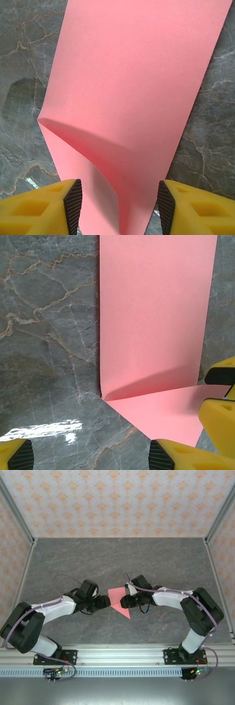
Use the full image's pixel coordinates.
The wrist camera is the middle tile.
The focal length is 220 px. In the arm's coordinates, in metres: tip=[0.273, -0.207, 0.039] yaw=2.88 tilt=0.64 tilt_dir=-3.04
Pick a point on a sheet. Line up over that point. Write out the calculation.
Sheet: at (153, 316)
Spot straight below the gripper: (58, 421)
Offset right in the image ≈ 0.069 m
Offset up in the image ≈ 0.053 m
Image right, in the arm's axes = (cos(yaw), sin(yaw)) = (cos(2.88), sin(2.88)) = (-0.966, 0.259)
Image up, in the arm's axes = (-sin(yaw), cos(yaw)) = (-0.259, -0.966)
Move = offset right × image right + offset up × image up = 0.069 × (-0.966, 0.259) + 0.053 × (-0.259, -0.966) = (-0.080, -0.033) m
New position = tip + move = (0.273, -0.207) + (-0.080, -0.033) = (0.193, -0.240) m
Length of the move = √((-0.080)² + (-0.033)²) = 0.087 m
Already lined up (within 0.02 m)? 0.087 ≥ 0.02, so no
